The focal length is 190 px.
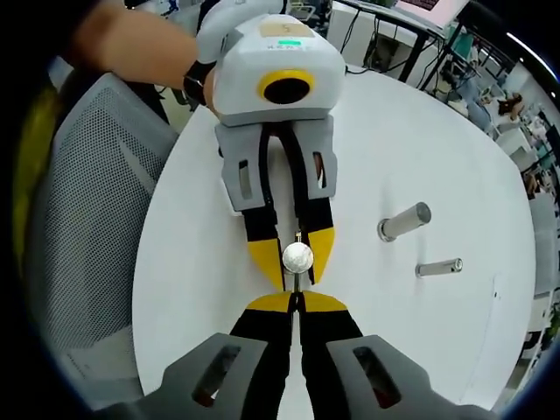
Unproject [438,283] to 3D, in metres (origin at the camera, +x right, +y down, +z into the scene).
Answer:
(0.189, 0.093, 0.168)

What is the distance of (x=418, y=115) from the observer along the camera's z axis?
270 millimetres

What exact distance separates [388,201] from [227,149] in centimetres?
18.4

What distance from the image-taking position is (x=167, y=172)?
19.7cm

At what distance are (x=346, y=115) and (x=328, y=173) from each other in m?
0.18

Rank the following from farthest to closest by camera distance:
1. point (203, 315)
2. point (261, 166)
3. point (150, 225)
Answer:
point (150, 225) > point (203, 315) > point (261, 166)

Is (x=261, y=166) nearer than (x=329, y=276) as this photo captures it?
Yes

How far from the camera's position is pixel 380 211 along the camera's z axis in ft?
0.64

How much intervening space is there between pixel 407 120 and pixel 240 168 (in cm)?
31.2

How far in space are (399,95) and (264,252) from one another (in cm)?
40.0

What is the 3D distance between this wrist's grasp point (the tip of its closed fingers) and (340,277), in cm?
6.3

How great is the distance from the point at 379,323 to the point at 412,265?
0.08 meters

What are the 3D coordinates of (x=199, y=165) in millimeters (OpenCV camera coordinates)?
(-111, -56, 202)

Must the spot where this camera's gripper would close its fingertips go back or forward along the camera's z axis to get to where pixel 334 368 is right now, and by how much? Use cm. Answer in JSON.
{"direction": "back", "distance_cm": 8.2}

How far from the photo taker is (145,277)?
6.04 inches

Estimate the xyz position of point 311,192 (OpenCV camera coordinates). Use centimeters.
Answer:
(1.4, -1.3, 12.8)

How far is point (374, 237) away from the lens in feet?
0.61

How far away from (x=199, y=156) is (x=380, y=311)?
0.28 m

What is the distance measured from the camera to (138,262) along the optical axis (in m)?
0.16

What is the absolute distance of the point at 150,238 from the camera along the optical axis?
0.554 ft

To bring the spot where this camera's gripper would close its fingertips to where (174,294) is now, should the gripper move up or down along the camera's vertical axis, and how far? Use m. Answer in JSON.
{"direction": "down", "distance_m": 0.025}

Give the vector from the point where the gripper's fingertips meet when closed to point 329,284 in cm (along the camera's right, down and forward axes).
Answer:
(3.3, 0.9, 4.1)

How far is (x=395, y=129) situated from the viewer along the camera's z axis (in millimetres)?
245

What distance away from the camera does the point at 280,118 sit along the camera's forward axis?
0.10 m

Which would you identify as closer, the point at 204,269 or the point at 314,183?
the point at 314,183

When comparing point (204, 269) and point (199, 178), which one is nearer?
point (204, 269)

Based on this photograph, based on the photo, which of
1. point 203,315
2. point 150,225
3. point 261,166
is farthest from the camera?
point 150,225
